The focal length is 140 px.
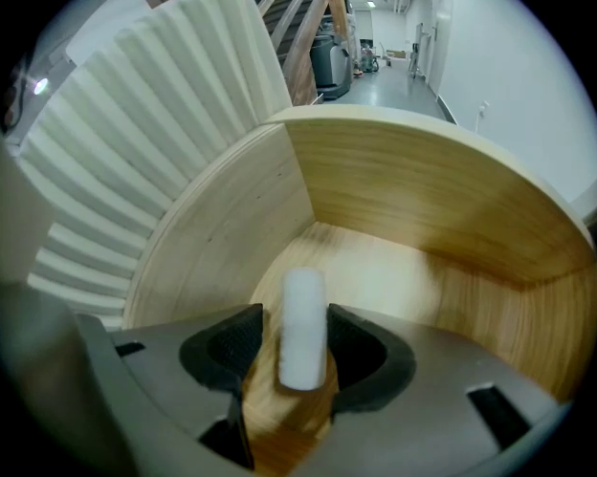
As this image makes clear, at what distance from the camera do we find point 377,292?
104 millimetres

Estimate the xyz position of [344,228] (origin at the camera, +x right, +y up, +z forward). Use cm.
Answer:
(4.4, 0.9, 13.4)

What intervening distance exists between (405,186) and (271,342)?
0.147 metres

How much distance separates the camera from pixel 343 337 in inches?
2.83

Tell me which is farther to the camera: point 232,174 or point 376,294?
point 376,294

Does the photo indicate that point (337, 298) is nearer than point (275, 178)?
No

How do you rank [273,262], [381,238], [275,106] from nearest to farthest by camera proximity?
[275,106] → [381,238] → [273,262]

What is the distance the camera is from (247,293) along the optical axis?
12.7 cm

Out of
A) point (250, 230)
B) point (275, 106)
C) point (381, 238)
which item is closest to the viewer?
point (275, 106)

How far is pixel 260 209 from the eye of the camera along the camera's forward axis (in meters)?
0.093

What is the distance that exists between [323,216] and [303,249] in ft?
0.119

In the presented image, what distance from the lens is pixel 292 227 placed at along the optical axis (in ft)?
0.425

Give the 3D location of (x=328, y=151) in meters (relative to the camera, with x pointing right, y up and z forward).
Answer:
(0.015, 0.044, 0.066)

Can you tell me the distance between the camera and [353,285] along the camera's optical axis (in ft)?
0.367

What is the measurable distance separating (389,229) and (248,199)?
0.104 meters

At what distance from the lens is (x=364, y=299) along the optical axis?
10.5 cm

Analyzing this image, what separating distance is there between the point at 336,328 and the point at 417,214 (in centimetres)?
8.7

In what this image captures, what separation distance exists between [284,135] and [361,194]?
0.185ft

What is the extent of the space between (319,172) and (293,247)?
80 millimetres

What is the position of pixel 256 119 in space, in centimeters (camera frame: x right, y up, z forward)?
(-2.2, 6.4, 6.3)

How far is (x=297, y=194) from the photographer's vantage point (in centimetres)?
10.4

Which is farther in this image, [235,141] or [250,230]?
[250,230]

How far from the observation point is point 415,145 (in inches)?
1.67
